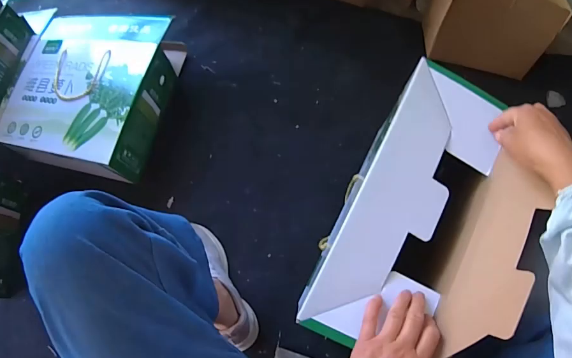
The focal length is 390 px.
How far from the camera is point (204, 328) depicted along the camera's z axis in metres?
0.338

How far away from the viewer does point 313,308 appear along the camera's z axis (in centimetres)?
38.7

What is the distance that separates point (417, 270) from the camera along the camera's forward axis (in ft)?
1.473

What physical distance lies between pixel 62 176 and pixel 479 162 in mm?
808

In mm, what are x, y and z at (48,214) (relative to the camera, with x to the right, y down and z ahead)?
(-199, 22, 286)

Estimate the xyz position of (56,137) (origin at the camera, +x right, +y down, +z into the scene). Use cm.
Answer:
(-44.2, -9.7, 66.6)

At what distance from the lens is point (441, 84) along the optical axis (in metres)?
0.449

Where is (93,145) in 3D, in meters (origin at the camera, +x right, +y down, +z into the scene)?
(-0.348, -0.071, 0.653)

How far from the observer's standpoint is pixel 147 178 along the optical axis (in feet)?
2.538

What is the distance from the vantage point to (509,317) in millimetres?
300

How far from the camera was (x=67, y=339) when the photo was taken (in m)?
0.273

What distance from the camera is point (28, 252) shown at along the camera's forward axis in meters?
0.272

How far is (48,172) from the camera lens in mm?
787

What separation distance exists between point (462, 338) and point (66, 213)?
1.244ft
